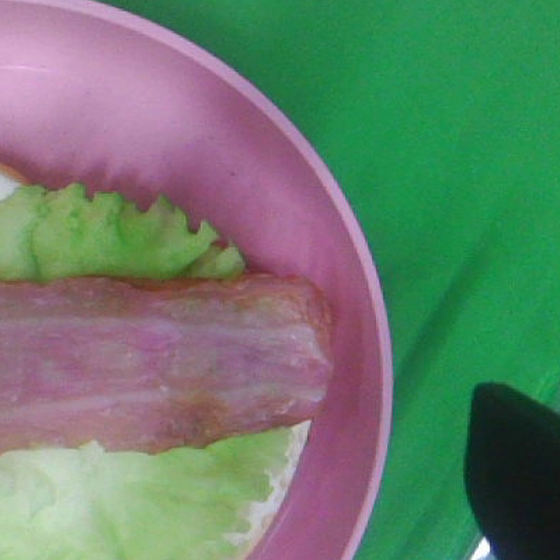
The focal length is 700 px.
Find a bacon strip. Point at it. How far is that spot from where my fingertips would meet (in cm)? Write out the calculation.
Where the fingertips would meet: at (194, 445), depth ≈ 12.0 cm
Bacon strip: at (139, 365), depth ≈ 17.1 cm
Ahead = object depth − fingertip depth = 17.1 − 12.0 = 5.1 cm
Right of the fingertips ≈ -1.3 cm
Down from the fingertips ≈ -0.6 cm
Straight-line distance = √(ahead² + right² + down²) = √(5.1² + (-1.3)² + (-0.6)²) = 5.3 cm
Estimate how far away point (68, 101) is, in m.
0.18
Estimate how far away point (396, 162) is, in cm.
22.5
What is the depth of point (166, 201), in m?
0.18
